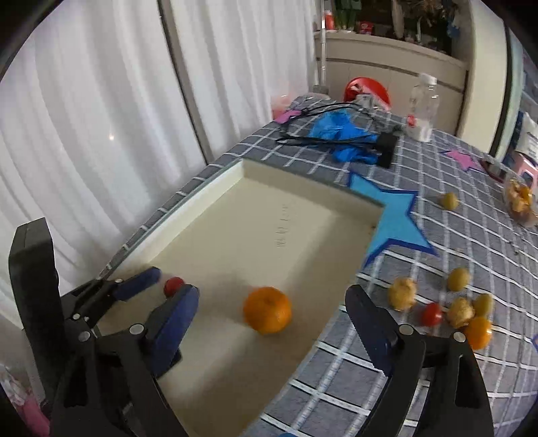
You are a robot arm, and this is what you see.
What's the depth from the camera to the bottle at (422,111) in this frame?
approx. 11.9 inches
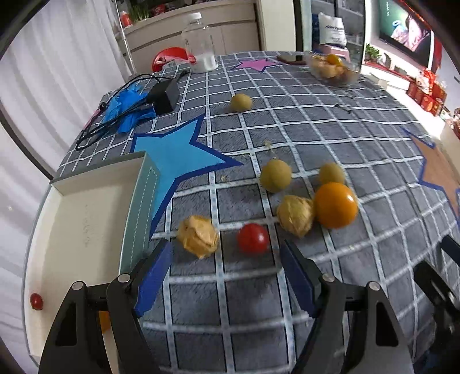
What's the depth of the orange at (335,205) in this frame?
approx. 4.1 inches
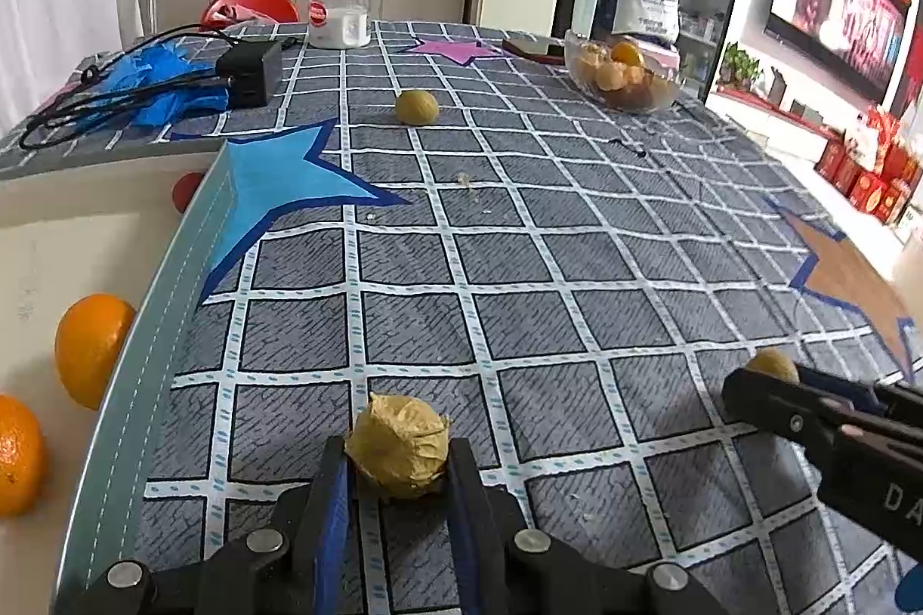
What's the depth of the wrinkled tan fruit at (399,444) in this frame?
approx. 4.2 inches
